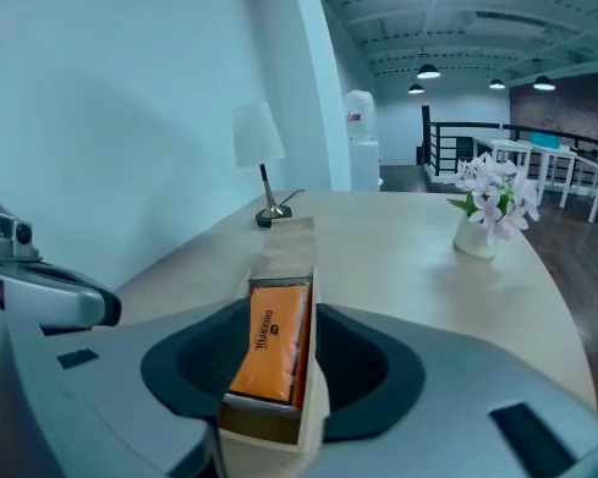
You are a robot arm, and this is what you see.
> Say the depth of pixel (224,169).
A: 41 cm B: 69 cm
B
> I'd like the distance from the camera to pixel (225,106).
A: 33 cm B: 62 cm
B
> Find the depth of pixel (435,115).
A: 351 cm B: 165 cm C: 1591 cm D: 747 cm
A
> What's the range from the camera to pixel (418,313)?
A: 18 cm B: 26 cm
B
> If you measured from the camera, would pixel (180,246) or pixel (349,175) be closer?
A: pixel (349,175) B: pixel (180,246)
B
